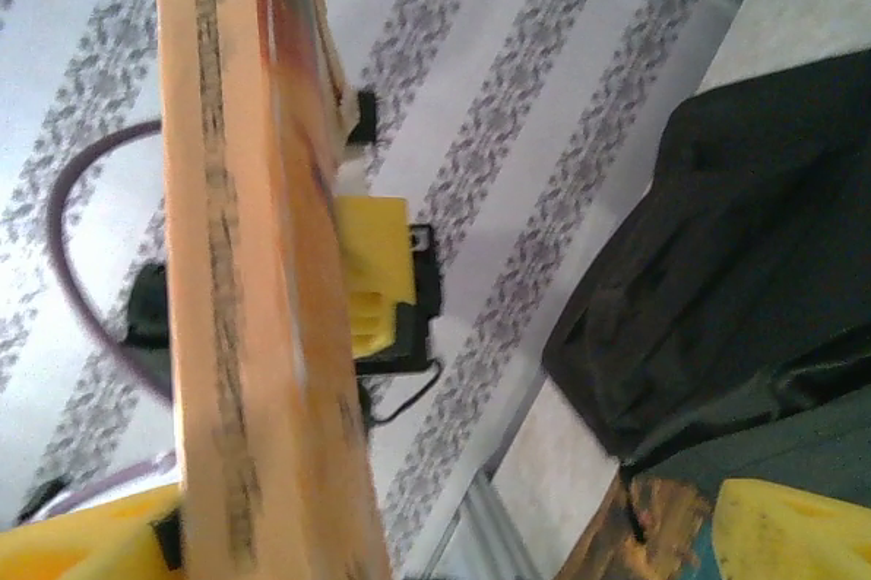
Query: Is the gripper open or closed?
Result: The gripper is open, with its yellow fingers spread apart.
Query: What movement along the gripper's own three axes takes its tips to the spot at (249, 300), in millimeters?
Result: Left: 32 millimeters / up: 35 millimeters / forward: 6 millimeters
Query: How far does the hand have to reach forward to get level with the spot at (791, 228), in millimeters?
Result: 252 millimeters
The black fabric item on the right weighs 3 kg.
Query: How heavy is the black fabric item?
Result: It weighs 3 kg.
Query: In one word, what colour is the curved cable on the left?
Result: Purple
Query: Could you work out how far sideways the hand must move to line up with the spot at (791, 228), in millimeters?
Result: Right: 192 millimeters
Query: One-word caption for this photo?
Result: Workspace
